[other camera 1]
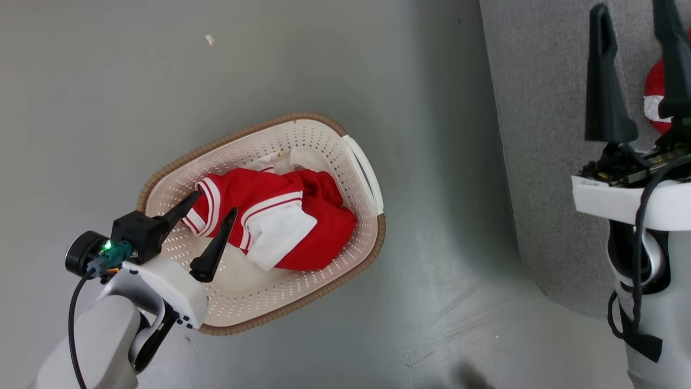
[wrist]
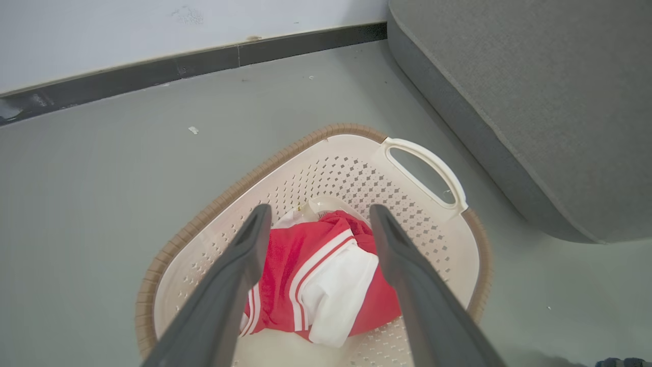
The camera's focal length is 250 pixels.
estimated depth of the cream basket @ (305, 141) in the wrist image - 24.8 cm.
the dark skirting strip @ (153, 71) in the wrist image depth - 38.8 cm.
